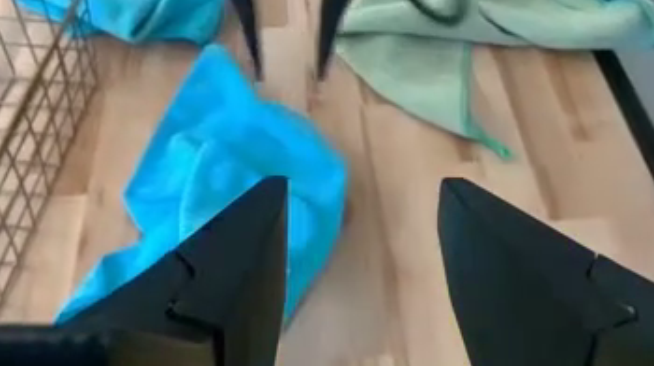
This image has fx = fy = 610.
1. What's the along-axis gap between the gripper tips and the cloth near (232, 140)?
339 mm
2. Relative to my gripper, is the cloth near (232, 140) on the left or the right?
left
